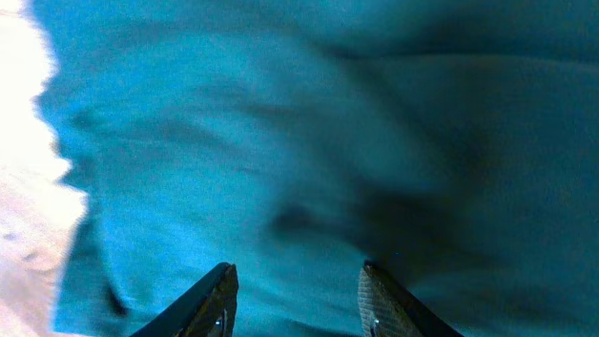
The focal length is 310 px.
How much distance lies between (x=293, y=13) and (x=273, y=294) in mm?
114

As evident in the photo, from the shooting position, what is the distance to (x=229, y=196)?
133 millimetres

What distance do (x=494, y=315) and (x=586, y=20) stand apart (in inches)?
3.70

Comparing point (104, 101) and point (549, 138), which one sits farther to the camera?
point (104, 101)

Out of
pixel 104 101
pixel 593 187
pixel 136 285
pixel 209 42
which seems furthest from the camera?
pixel 136 285

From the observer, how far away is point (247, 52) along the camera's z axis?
0.381 feet

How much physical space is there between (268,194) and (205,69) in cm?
5.7

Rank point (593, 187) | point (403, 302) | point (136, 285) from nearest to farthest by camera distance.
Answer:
1. point (403, 302)
2. point (593, 187)
3. point (136, 285)

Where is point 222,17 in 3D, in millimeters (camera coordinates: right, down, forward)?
(-29, -58, 117)

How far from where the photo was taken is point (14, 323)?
0.346 metres

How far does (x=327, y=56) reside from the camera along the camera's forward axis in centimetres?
10.7

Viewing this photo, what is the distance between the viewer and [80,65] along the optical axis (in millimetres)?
150

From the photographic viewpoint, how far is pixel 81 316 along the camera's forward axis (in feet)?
0.604

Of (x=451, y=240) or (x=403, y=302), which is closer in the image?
(x=403, y=302)

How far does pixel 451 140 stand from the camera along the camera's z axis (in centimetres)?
10.0

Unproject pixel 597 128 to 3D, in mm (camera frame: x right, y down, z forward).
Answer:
(82, -11, 85)

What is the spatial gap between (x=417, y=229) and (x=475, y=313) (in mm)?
36

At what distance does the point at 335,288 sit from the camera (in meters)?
0.126

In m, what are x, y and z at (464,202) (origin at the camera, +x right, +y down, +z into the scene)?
(0.055, 0.011, 0.104)

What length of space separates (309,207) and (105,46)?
0.396 ft

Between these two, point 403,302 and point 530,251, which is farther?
point 530,251

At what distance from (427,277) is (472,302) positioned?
0.017m

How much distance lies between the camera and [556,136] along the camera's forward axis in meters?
0.089
